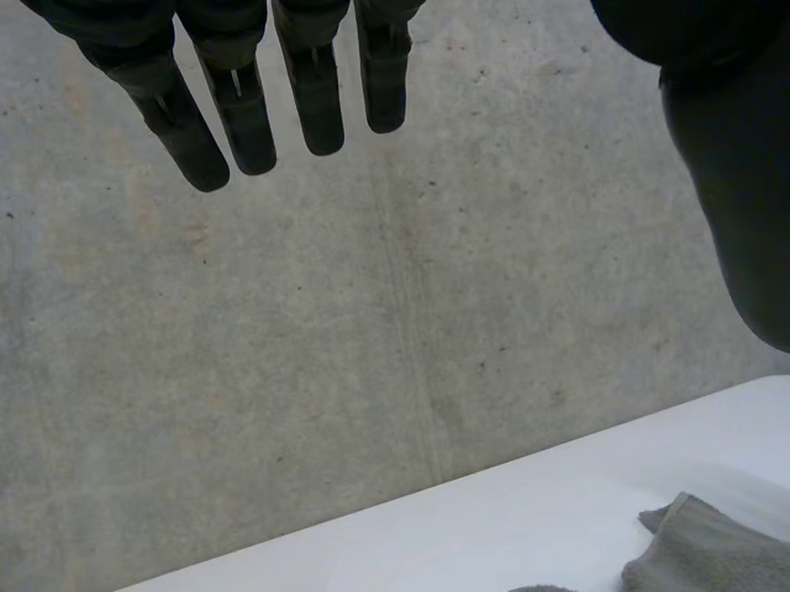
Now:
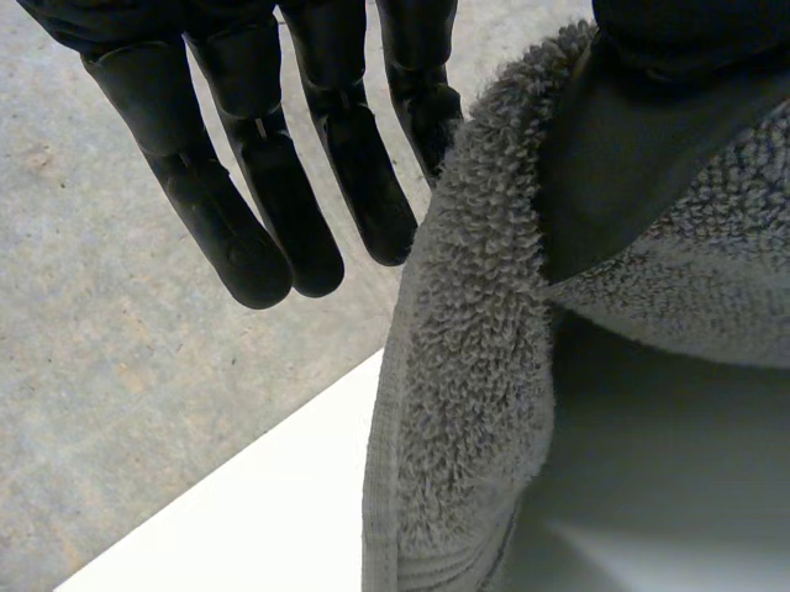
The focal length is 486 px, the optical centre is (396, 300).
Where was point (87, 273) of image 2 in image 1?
[192, 340]
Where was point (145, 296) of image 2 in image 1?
[230, 376]
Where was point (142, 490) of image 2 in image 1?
[154, 549]
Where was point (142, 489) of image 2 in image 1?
[154, 548]
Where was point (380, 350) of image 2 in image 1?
[411, 495]
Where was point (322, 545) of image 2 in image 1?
out of view
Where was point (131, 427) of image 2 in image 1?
[170, 488]
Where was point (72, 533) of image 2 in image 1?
[78, 568]
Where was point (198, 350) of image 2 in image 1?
[254, 439]
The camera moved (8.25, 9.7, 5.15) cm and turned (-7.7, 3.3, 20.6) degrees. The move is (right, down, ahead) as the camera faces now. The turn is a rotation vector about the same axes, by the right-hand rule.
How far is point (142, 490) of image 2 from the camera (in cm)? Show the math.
In image 1: (154, 549)
Lens distortion: small
Without the rotation = (154, 549) rotated by (7.7, -3.3, -20.6) degrees = (225, 547)
Parallax in x = 225 − 142 = 83 px
Pixels from centre = 225 − 396 = -171 px
Depth = (focal length × move right − pixels from centre × move ahead) ÷ parallax = (486 × 8.25 − (-171) × 5.15) ÷ 83 = (4009.5 − (-880.65)) ÷ 83 = 4890.15 ÷ 83 = 58.9 cm
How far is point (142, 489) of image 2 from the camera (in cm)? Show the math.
In image 1: (154, 548)
Lens distortion: small
Without the rotation = (154, 548) rotated by (7.7, -3.3, -20.6) degrees = (225, 546)
Parallax in x = 225 − 142 = 83 px
Pixels from centre = 225 − 396 = -171 px
Depth = (focal length × move right − pixels from centre × move ahead) ÷ parallax = (486 × 8.25 − (-171) × 5.15) ÷ 83 = (4009.5 − (-880.65)) ÷ 83 = 4890.15 ÷ 83 = 58.9 cm
